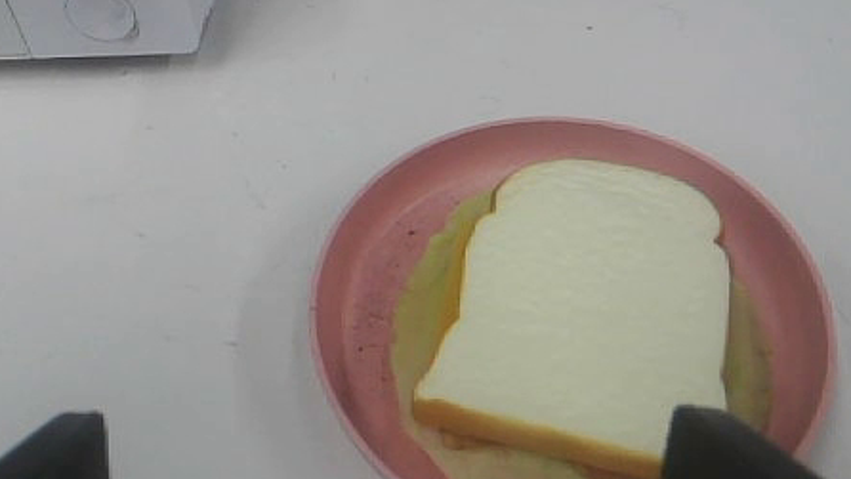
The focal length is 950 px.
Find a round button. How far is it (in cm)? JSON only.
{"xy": [102, 14], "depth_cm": 50.2}
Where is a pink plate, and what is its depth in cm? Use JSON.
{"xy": [376, 243], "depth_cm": 43.3}
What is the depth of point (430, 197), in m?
0.448
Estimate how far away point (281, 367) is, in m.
0.408
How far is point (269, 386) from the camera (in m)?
0.402
